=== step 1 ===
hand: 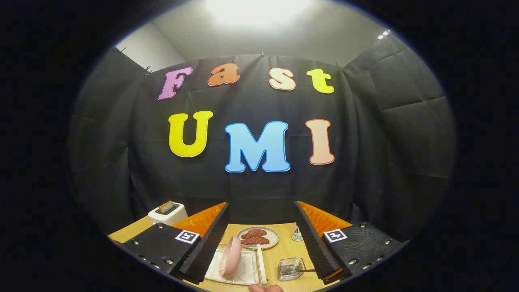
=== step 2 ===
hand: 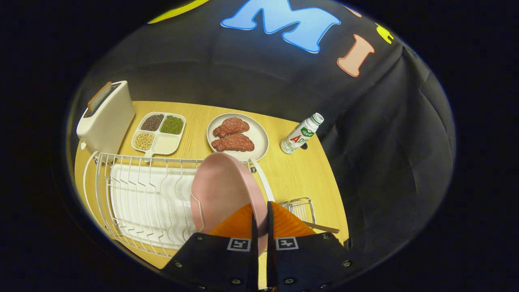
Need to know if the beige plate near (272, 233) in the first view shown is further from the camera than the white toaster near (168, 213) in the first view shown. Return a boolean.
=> True
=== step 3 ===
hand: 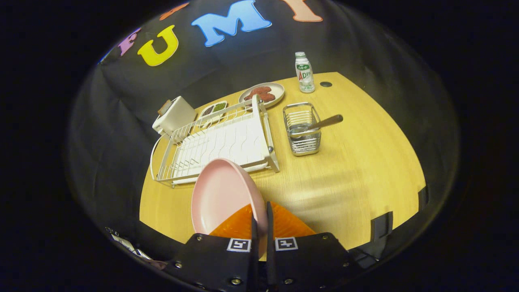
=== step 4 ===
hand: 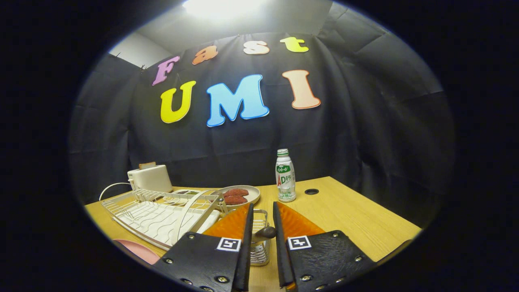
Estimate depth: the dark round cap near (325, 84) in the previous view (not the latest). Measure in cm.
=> 44.9
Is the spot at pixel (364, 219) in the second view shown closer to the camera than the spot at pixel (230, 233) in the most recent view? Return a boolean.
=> False
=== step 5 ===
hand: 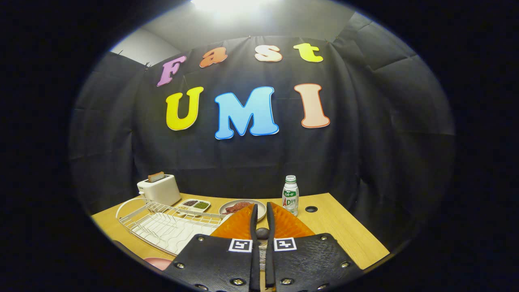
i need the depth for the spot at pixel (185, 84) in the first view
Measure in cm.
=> 72.5
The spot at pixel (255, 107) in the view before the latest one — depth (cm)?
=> 63.4
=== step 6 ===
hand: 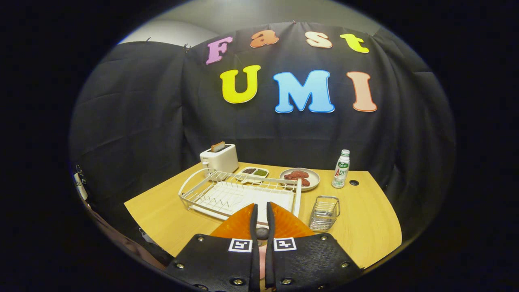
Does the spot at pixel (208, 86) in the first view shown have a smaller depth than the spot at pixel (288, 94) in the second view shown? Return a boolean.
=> False
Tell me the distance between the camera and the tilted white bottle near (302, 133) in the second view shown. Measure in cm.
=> 37.7
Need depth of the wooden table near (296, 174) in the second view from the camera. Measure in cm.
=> 41.9
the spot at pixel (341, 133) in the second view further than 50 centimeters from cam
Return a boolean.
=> True
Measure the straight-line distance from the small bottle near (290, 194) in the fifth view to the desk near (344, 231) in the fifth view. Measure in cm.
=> 24.3
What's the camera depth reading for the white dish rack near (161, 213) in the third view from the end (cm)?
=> 29.2
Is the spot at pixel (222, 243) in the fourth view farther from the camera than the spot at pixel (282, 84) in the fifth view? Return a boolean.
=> False
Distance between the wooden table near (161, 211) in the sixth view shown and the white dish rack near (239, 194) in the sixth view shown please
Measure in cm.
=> 34.8
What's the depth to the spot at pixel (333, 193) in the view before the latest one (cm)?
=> 63.1
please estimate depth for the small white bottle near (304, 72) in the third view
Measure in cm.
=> 36.8
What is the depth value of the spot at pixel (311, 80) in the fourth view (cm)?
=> 62.8
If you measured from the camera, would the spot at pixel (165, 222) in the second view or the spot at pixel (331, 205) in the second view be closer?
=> spot at pixel (165, 222) in the second view
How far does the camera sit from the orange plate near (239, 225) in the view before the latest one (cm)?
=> 9.0
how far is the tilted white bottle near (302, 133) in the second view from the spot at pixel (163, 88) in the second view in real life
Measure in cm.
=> 51.9
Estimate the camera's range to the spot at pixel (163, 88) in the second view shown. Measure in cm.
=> 34.7
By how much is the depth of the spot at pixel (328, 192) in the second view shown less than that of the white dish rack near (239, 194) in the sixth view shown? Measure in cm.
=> 7.1
